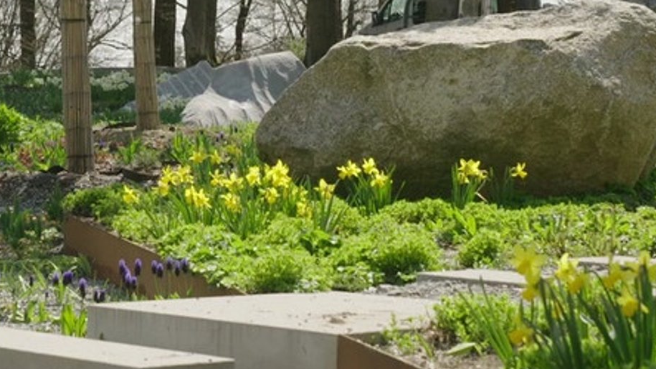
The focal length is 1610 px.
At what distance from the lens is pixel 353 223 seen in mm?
9145

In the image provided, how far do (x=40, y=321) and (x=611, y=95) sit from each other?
4824mm

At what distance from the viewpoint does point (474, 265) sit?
26.7 ft

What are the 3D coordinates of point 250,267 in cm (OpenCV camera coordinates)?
(-37, 39, 766)

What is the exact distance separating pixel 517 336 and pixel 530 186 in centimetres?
677

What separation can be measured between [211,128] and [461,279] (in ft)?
33.3

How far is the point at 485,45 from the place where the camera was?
10.8 meters

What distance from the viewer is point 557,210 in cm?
976

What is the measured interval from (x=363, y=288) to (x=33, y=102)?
60.5ft

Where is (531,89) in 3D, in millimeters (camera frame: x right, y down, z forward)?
(1323, -620, 10692)

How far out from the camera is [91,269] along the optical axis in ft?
31.7

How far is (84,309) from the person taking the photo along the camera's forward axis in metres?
7.30

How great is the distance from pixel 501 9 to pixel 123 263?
24.6 meters

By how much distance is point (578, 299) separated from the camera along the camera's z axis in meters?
4.39

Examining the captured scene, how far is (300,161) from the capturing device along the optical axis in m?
11.1

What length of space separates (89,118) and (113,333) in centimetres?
653

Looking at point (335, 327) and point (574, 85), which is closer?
point (335, 327)

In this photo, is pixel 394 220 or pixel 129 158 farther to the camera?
pixel 129 158

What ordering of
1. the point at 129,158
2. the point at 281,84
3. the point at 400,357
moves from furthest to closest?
1. the point at 281,84
2. the point at 129,158
3. the point at 400,357

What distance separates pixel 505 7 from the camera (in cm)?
3232

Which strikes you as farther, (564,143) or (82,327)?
(564,143)

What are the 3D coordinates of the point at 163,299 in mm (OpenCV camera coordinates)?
(-800, 559, 7830)

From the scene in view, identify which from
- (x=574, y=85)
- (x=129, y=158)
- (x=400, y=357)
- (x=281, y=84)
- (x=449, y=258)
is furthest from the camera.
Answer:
(x=281, y=84)
